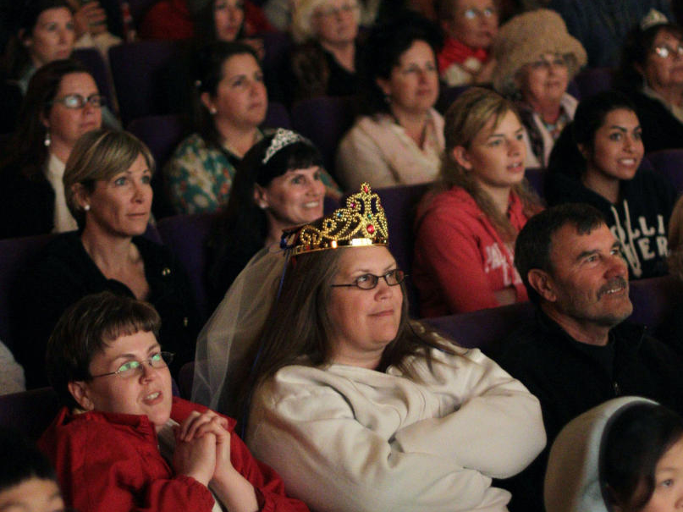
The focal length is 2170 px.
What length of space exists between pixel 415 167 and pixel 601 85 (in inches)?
72.9

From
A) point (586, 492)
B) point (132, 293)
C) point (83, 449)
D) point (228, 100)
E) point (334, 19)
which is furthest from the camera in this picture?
point (334, 19)

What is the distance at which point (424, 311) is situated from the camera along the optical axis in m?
6.60

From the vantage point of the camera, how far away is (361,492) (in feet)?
13.6

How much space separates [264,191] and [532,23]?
2.64 metres

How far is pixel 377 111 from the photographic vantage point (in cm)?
829

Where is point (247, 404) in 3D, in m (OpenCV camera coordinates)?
(-0.20, 0.32, 4.67)

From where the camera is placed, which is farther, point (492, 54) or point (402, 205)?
point (492, 54)

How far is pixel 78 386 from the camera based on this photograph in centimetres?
412

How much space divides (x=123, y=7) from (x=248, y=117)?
2499 millimetres

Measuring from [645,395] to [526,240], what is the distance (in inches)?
21.3

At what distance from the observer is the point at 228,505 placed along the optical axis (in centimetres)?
408

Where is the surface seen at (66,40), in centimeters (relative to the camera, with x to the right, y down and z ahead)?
(-105, -83, 829)

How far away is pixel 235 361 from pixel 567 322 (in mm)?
882

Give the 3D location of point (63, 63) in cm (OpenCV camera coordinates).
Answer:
(-94, -65, 730)

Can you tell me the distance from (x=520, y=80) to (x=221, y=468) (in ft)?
16.5

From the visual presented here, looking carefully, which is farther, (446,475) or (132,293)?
(132,293)

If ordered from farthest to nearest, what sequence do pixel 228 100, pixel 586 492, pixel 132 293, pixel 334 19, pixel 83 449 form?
pixel 334 19
pixel 228 100
pixel 132 293
pixel 83 449
pixel 586 492

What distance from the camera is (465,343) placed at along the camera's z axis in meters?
5.16

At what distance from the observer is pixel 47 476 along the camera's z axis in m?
3.08

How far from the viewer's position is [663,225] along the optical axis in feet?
23.5

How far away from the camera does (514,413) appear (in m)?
4.54

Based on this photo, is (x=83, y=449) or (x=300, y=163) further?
(x=300, y=163)
